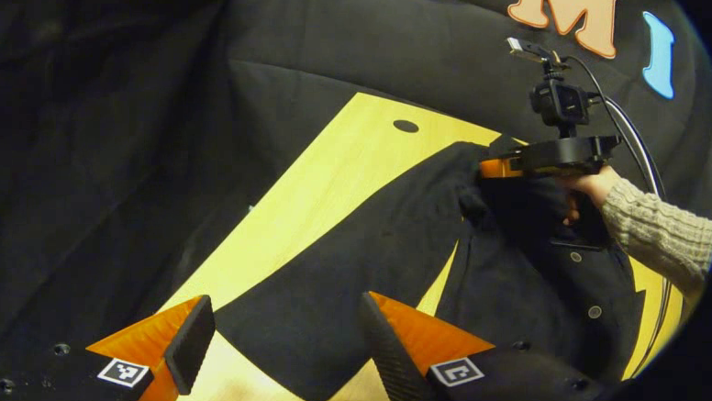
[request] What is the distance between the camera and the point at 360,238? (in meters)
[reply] 0.302 meters
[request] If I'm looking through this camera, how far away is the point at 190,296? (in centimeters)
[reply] 21.2 centimeters
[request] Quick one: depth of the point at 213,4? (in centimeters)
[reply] 52.8 centimeters
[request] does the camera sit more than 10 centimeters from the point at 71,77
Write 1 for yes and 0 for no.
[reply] 1
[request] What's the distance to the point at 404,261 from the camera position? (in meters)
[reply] 0.288 meters
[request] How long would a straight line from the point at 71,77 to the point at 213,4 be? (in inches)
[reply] 19.2 inches
